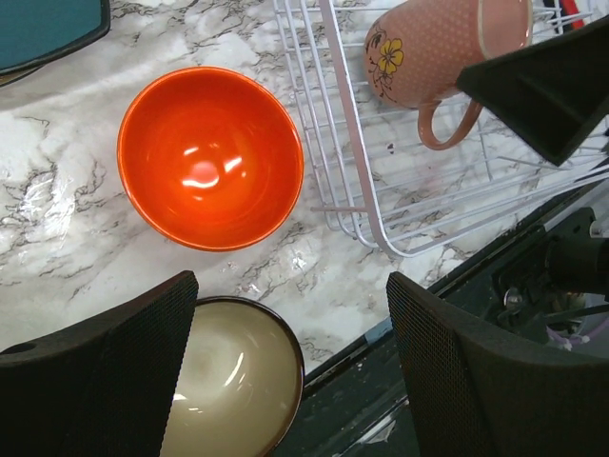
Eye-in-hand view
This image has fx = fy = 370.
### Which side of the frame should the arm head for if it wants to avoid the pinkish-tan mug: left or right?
left

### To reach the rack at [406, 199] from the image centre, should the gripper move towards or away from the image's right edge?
towards

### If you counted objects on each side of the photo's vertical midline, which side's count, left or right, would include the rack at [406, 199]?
right

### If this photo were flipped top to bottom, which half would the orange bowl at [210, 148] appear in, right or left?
left

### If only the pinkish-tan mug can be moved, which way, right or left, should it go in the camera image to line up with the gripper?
left

